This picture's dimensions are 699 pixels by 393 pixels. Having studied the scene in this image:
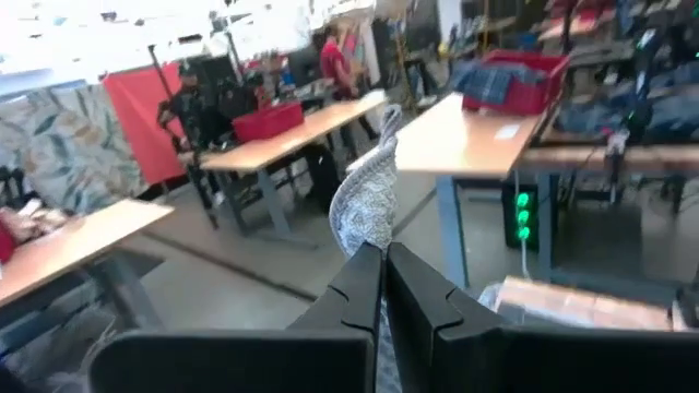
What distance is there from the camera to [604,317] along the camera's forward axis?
2.358ft

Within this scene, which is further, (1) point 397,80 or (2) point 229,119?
(1) point 397,80

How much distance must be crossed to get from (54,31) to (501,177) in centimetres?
545.5

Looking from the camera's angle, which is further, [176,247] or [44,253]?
[176,247]

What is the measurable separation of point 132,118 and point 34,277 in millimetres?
3910

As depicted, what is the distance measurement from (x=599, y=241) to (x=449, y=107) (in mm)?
1298

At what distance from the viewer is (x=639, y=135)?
1.425 meters

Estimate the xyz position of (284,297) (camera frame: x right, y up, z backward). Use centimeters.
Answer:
(-47.9, -69.1, -250.6)

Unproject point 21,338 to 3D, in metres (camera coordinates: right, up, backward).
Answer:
(-2.230, -0.937, -2.363)

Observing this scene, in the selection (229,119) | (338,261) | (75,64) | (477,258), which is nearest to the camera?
(477,258)

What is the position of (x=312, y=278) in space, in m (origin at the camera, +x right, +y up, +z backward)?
(-0.290, -0.585, -2.622)

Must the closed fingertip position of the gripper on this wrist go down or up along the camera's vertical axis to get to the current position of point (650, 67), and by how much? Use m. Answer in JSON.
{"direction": "up", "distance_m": 0.533}

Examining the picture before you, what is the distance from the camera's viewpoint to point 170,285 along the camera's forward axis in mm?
3004

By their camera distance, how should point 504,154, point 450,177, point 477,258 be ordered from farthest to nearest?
point 477,258
point 450,177
point 504,154

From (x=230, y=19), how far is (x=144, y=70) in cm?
139.3

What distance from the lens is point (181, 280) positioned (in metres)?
3.038

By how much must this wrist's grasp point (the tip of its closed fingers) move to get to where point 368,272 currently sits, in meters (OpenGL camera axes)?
(-0.006, 0.003, 0.029)

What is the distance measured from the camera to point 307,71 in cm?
475.0

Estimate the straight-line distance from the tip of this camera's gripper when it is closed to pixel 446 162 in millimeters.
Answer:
1508

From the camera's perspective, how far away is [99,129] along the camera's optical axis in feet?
15.271

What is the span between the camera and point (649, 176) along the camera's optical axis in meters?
1.325

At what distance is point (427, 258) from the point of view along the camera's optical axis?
2.610 metres

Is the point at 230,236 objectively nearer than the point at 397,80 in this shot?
Yes

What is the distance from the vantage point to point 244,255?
3.171 meters

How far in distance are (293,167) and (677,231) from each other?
134.72 inches

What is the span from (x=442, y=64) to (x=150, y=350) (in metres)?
5.686

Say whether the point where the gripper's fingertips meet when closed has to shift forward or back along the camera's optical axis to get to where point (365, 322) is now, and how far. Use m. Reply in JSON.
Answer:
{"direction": "back", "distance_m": 0.050}
